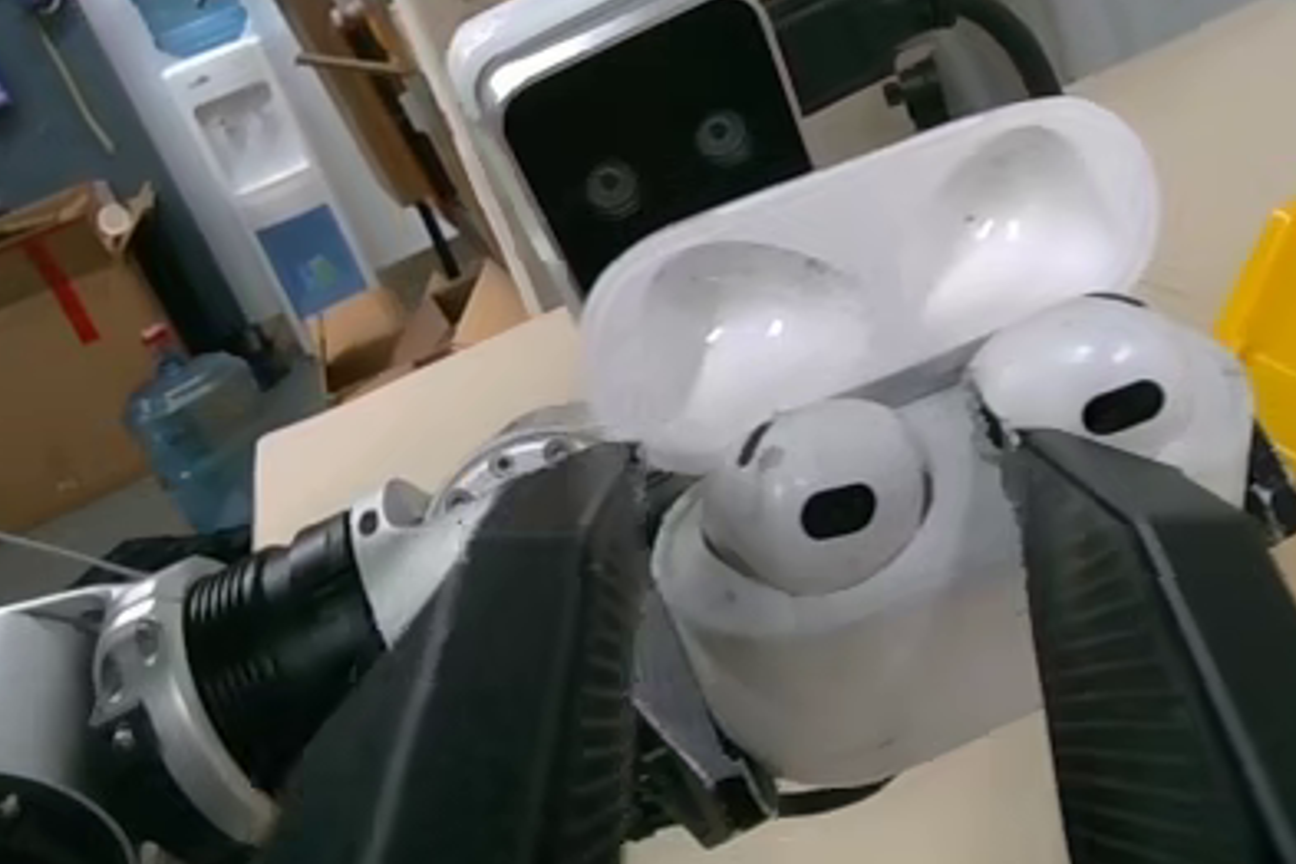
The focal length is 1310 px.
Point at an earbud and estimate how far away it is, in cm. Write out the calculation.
Location: (819, 502)
Endpoints: (745, 574), (899, 421)
Size in pixels = sqrt((899 - 745)^2 + (574 - 421)^2) = 217 px
Physical size: about 1.9 cm
Distance = focal length * physical size / size in pixels = 1310 * 1.9 / 217 = 11.5 cm
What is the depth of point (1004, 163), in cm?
13.5
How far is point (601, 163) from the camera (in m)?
0.18
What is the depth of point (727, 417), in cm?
12.3
